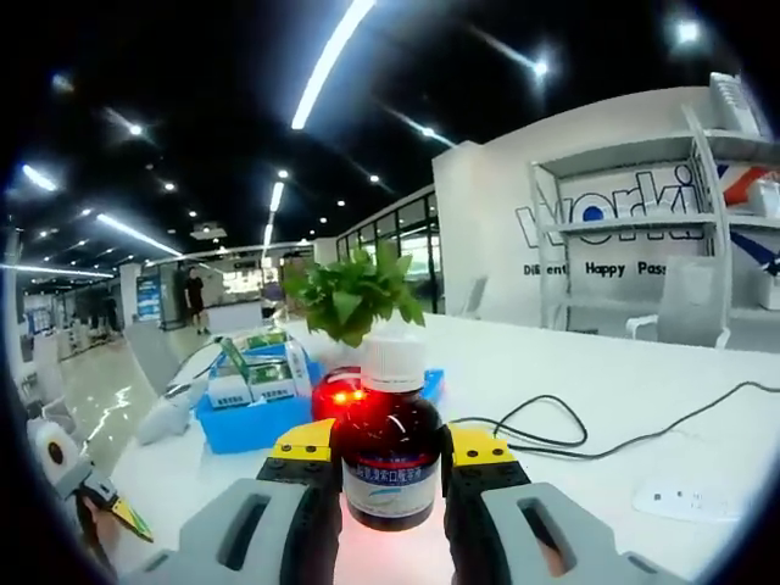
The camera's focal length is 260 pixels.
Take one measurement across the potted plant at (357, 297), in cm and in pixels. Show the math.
True span ≈ 27.5 cm
Edges: (305, 315), (404, 283)
Span in pixels = sqrt((404 - 305)^2 + (315 - 283)^2) = 104 px
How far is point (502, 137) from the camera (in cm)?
238.2
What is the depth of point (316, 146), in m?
2.819
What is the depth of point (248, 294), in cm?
565.4
